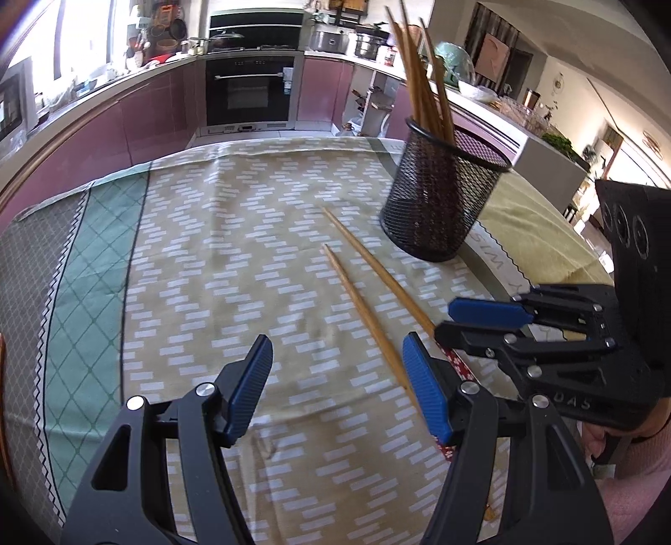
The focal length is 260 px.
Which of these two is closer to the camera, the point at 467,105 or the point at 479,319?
the point at 479,319

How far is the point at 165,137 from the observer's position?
111.8 centimetres

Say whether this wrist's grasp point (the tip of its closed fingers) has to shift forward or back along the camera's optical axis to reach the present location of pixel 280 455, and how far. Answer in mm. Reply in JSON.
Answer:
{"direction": "back", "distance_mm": 29}

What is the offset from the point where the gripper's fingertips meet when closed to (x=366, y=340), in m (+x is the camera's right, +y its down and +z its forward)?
(0.018, 0.007, 0.021)

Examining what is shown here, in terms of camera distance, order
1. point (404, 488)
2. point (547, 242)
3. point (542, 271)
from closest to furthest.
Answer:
point (404, 488) → point (542, 271) → point (547, 242)

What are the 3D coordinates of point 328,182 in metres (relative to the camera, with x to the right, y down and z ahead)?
(-0.009, -0.092, 0.257)

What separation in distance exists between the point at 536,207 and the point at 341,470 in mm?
473

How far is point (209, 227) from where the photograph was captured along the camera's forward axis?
18.6 cm

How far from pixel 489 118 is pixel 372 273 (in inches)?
31.59

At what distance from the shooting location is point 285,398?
0.12 m

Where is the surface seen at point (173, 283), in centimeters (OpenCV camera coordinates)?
(-11.1, 0.8, 15.0)

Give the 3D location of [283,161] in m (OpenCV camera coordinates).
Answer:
(-0.059, -0.121, 0.262)

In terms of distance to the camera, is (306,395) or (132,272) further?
(132,272)

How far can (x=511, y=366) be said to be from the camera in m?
0.09

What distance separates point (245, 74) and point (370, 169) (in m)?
2.13

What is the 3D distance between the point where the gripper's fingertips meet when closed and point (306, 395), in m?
0.04

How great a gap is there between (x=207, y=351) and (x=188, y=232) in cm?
10.2

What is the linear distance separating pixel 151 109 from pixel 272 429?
1436mm

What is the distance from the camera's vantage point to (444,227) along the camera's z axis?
0.608 ft

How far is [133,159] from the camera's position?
744 mm

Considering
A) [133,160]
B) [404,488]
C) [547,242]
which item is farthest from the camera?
[133,160]

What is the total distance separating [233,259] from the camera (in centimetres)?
17.3

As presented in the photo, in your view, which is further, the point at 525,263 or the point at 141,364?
the point at 525,263

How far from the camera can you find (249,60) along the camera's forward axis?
1.49 metres

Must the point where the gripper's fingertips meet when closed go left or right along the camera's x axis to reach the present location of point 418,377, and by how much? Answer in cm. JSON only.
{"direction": "right", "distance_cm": 3.3}

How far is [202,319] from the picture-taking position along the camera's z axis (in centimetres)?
14.0

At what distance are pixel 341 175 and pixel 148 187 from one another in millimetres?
209
